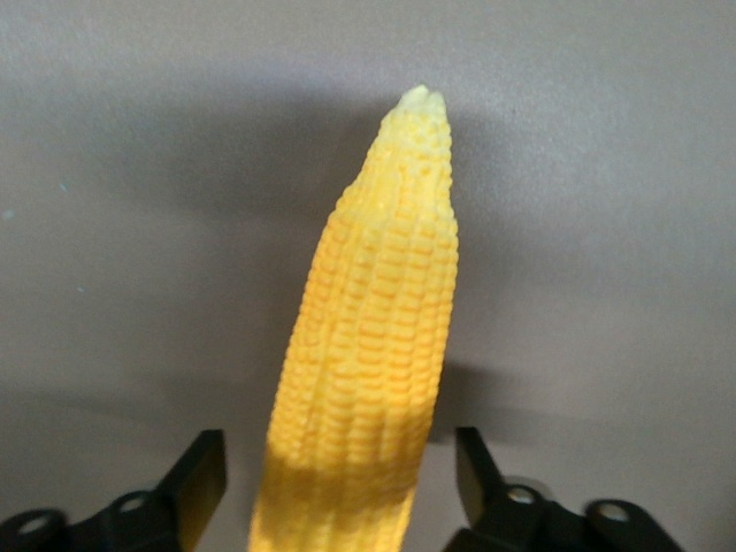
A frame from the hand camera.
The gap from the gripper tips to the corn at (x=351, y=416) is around 5 centimeters.
